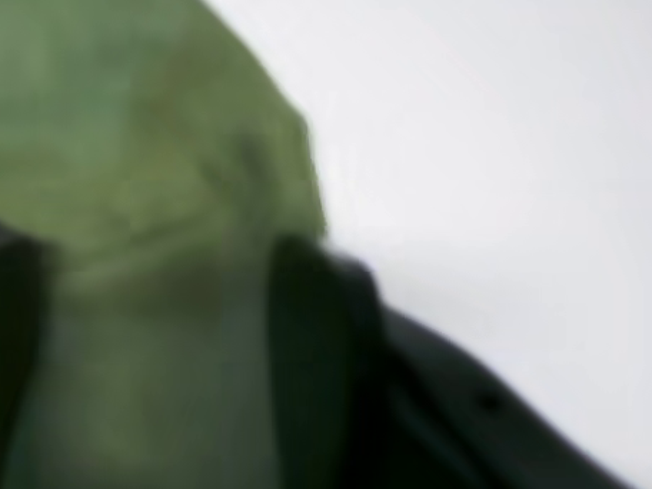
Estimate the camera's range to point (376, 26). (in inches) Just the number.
6.9
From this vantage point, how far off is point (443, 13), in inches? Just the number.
7.0
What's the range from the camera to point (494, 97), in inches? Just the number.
6.9
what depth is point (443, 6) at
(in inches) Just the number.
7.0
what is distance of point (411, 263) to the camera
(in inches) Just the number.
6.6
